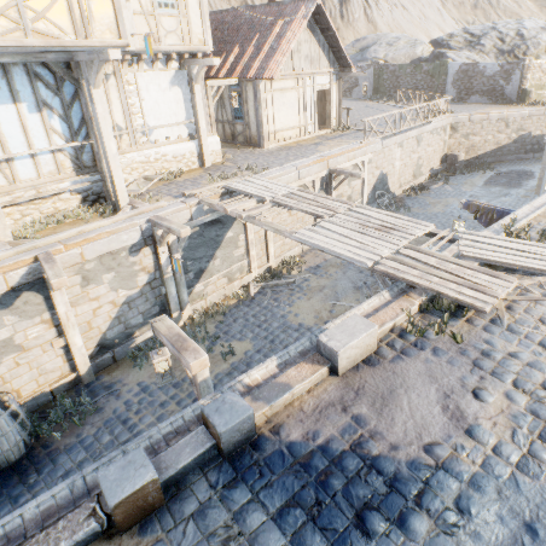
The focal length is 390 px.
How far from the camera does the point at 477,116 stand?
22.8 meters

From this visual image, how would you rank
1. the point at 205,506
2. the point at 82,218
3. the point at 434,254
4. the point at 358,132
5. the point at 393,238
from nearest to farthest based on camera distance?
the point at 205,506 < the point at 434,254 < the point at 393,238 < the point at 82,218 < the point at 358,132

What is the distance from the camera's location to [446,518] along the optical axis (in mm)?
3459

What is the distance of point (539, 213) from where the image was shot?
8839 millimetres

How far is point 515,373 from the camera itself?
4.71m

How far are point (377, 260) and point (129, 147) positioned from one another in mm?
9727

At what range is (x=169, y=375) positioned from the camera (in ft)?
22.5

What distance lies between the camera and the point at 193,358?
17.8 feet

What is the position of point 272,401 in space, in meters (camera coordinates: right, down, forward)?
(0.02, 1.42, 4.56)

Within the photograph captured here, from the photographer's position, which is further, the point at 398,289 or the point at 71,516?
the point at 398,289

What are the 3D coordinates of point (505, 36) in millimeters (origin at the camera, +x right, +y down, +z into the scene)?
(22085, -22421, 32470)

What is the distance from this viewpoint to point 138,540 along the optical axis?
367 centimetres

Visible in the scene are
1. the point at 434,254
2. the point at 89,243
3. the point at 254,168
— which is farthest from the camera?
the point at 254,168

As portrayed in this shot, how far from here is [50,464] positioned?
8348 mm

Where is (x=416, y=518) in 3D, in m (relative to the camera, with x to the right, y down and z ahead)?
(1.27, 2.12, 3.50)

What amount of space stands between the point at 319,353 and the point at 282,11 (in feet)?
55.2

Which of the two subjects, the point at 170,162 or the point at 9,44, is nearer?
the point at 9,44

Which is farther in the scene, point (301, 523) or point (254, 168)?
point (254, 168)

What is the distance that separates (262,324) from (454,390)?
7284 millimetres

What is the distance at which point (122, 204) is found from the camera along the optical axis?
10648mm

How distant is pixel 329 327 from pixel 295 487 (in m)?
2.30

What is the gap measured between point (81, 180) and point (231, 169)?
16.9ft

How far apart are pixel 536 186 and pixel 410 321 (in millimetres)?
18511
